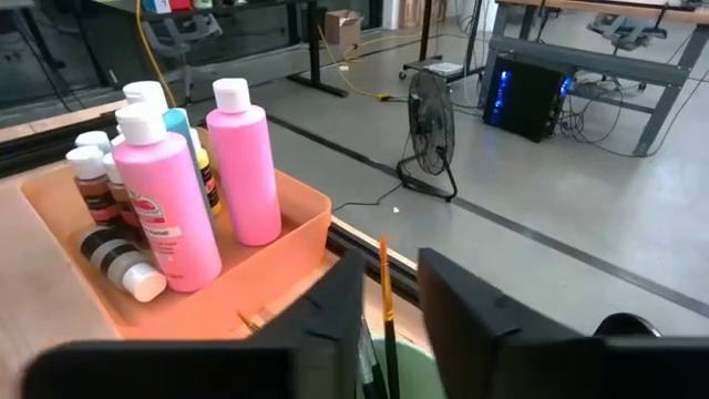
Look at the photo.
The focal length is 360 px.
1. I need to know: is pixel column 429, row 43 over 10 m from the camera? Answer yes or no.
no
2. please estimate depth for the thin brush located at column 386, row 299
Measure in meters.
0.16 m
3. What distance separates pixel column 337, row 88 from the camera in meters?
3.19 m
